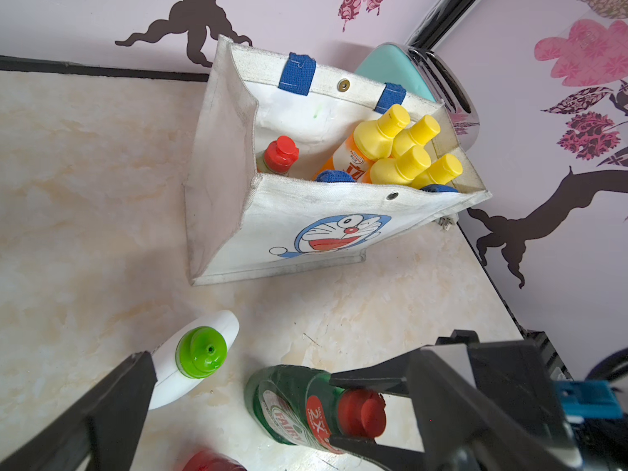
The yellow-green bottle at pixel (415,135) — how far ahead of the fingertips along the approach axis? Answer in centimeters. Return JSON.
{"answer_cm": 29.5}

Ignoring left-right and up-down, how far ahead of the fingers along the approach axis is the white shopping bag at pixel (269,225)? Answer in centimeters. Return JSON.
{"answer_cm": 16.8}

The gripper needs to line up with the white shopping bag; what side-to-side move does that take? Answer in centimeters. Return JSON. Count right as positive.
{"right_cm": -0.9}

How far the fingers are from the smooth yellow cap at pixel (393,121)? Answer in centimeters. Return JSON.
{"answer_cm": 30.0}

Need to align with the yellow-green bottle at pixel (415,135): what's my horizontal and vertical correction? Answer in centimeters. Return JSON. Use signs: + is right and up.
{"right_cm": 17.5, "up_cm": 0.8}

